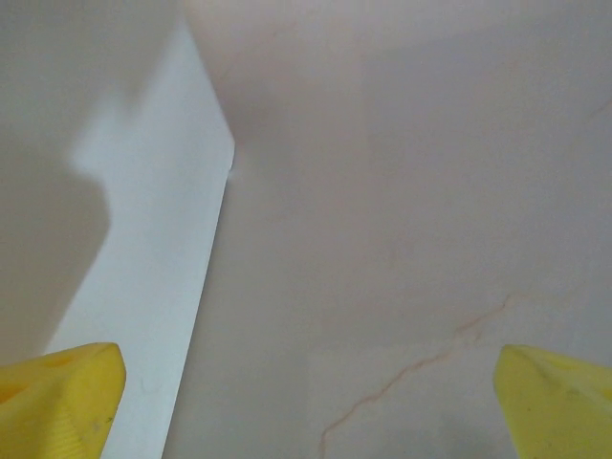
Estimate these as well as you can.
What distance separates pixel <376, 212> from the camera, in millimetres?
203
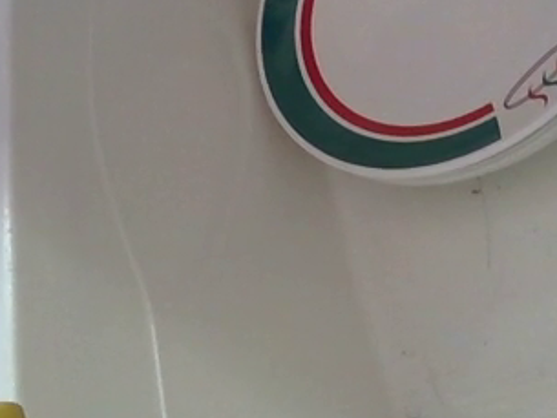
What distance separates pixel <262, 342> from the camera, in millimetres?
262
